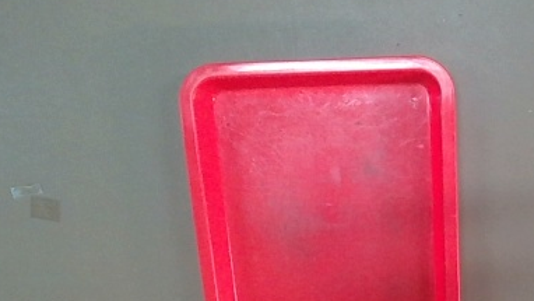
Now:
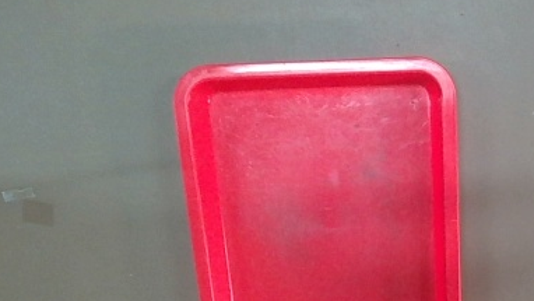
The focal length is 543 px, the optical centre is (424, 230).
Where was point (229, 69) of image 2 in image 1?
[234, 67]
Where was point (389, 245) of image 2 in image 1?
[389, 241]
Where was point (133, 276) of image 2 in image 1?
[138, 271]
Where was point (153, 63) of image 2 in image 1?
[159, 62]
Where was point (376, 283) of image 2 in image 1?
[377, 278]
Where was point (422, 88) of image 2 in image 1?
[422, 87]
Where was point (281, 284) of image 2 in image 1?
[283, 280]
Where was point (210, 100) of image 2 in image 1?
[214, 98]
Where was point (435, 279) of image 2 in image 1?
[435, 274]
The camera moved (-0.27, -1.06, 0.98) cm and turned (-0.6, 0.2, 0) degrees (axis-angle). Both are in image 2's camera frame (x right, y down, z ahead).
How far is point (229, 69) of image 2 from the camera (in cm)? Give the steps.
Same point in image 1: (234, 67)
Lens distortion: small
Corrected for the turn = (234, 67) rotated by (0.6, -0.2, 0) degrees = (231, 61)
Shift in y = 61 - 69 = -8 px, too small to triangulate
Depth by eye ~ 49.9 cm
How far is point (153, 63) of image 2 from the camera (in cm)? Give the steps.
Same point in image 1: (159, 62)
Lens distortion: small
Corrected for the turn = (159, 62) rotated by (0.6, -0.2, 0) degrees = (156, 55)
Shift in y = 55 - 63 = -8 px, too small to triangulate
Depth by eye ~ 51.9 cm
